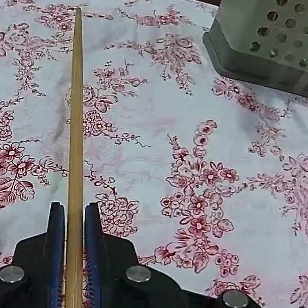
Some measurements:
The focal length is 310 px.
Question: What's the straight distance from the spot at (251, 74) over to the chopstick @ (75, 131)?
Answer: About 160 millimetres.

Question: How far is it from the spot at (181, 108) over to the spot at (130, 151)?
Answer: Somewhere around 53 millimetres.

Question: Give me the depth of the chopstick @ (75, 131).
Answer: 147 millimetres or so.

